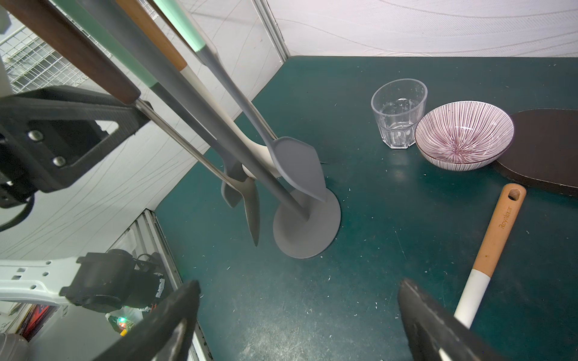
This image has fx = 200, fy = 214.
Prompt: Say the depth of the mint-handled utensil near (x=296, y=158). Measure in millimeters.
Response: Somewhere near 300 mm.

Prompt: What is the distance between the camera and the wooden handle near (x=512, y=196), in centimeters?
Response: Depth: 27.3 cm.

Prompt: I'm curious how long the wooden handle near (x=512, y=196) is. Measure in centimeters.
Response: close to 12.3 cm

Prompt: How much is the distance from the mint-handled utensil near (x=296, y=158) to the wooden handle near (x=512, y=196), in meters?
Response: It comes to 0.297 m.

